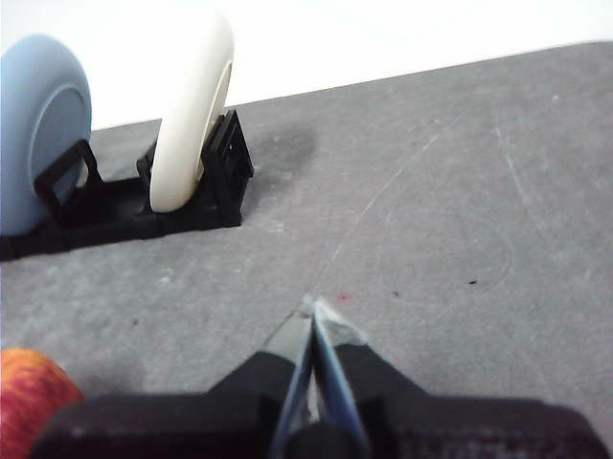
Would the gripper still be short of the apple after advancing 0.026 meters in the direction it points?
Yes.
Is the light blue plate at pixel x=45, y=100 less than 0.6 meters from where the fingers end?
Yes.
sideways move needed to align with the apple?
0.138 meters to the left.
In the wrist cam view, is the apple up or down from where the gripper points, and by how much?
0.078 meters down.
